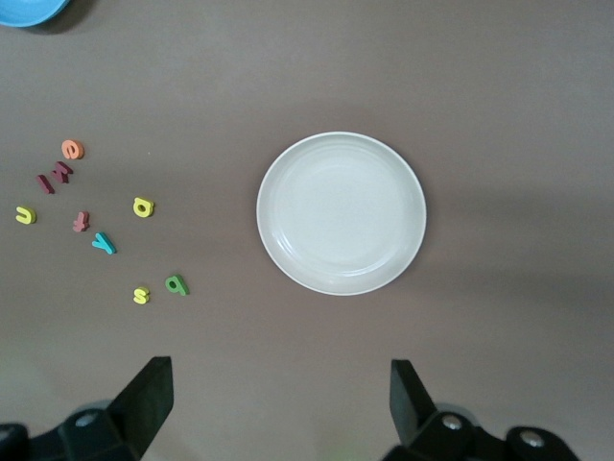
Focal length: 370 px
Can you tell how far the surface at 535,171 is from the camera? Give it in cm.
40.2 cm

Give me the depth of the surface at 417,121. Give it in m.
0.409 m

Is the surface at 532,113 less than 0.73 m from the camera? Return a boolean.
True

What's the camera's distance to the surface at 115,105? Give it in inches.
18.5 in

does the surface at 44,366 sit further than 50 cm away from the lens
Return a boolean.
True

